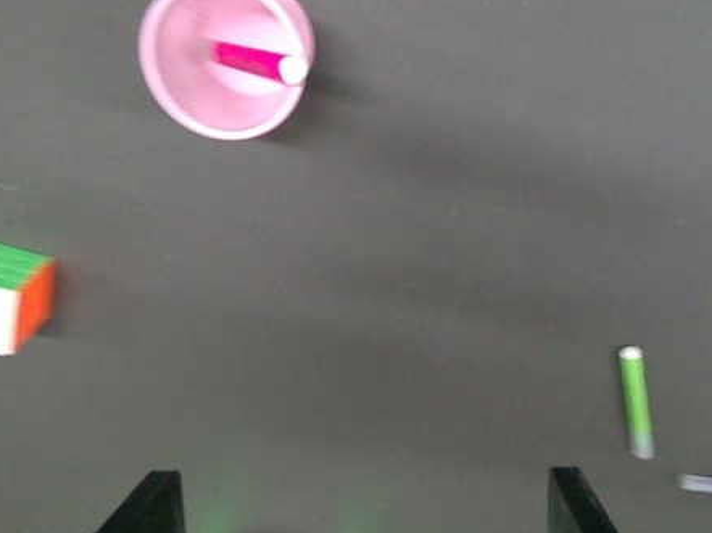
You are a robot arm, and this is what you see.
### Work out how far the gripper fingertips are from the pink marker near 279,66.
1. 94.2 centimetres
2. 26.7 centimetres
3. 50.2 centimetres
2. 26.7 centimetres

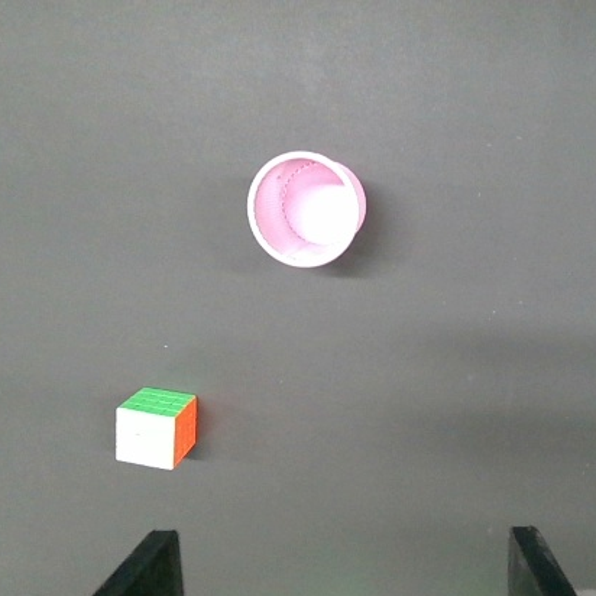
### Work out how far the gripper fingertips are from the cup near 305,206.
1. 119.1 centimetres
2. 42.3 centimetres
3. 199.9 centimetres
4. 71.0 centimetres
2. 42.3 centimetres

